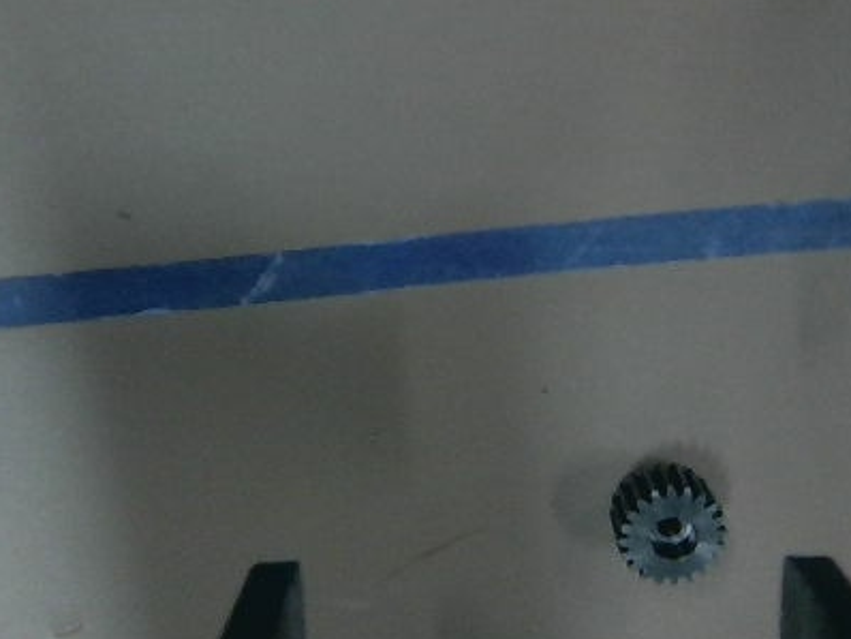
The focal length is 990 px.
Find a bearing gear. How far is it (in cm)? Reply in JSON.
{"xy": [666, 524], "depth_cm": 20.0}
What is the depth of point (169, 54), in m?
0.18
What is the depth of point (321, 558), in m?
0.21
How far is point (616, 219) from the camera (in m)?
0.19
